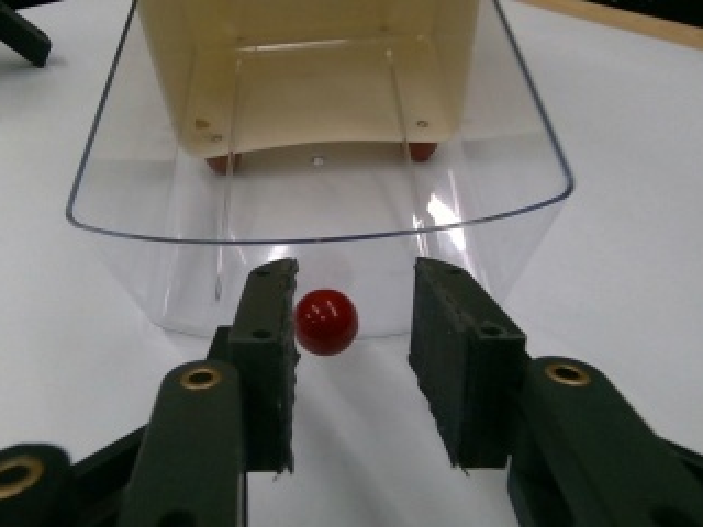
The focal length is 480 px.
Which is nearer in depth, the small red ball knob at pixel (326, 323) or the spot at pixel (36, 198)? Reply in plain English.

In the depth comparison of the small red ball knob at pixel (326, 323) and the spot at pixel (36, 198), the closer one is the small red ball knob at pixel (326, 323).

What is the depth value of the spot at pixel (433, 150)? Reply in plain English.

The spot at pixel (433, 150) has a depth from the camera of 8.9 inches.

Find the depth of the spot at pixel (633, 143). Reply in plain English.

From the viewpoint of this photo, the spot at pixel (633, 143) is 9.5 inches away.

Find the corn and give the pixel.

I can't spot any corn.

